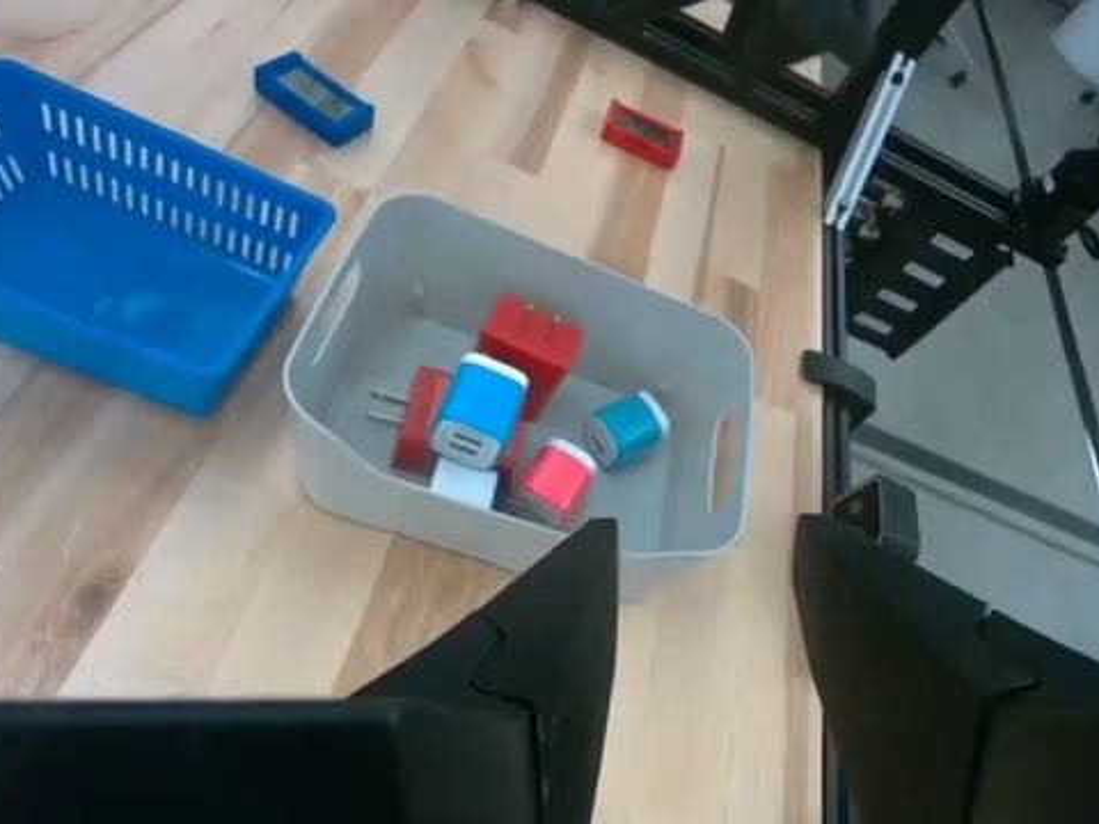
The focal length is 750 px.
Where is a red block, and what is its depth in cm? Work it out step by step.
Pixel: (530, 335)
Endpoints: (478, 336), (564, 379)
Size in the image = √((564 − 478)² + (379 − 336)²) = 96 px
Physical size ≈ 4.6 cm
Depth = focal length × physical size ÷ size in the image = 750 × 4.6 ÷ 96 = 35.9 cm
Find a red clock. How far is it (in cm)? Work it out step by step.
Pixel: (635, 133)
Endpoints: (606, 119), (679, 152)
Size in the image = √((679 − 606)² + (152 − 119)²) = 80 px
Physical size ≈ 6.1 cm
Depth = focal length × physical size ÷ size in the image = 750 × 6.1 ÷ 80 = 57.2 cm
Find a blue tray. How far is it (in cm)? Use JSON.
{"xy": [111, 248], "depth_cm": 35.4}
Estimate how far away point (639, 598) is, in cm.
36.6
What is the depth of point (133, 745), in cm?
3.5
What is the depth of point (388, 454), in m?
0.355
